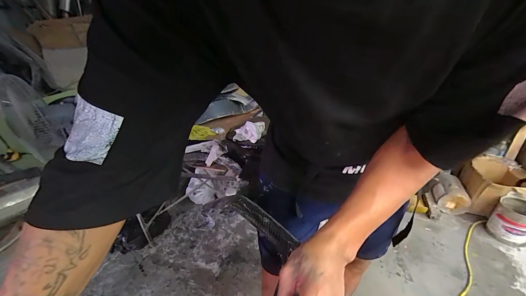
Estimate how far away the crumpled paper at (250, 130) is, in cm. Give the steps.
Opposite edges: (234, 130), (264, 130)
Actual size ≈ 12.4 cm
Apparent size = 264 - 234 = 30 px
Focal length ≈ 230 px
Depth = focal length * actual size / apparent size = 230 * 12.4 / 30 = 95.1 cm
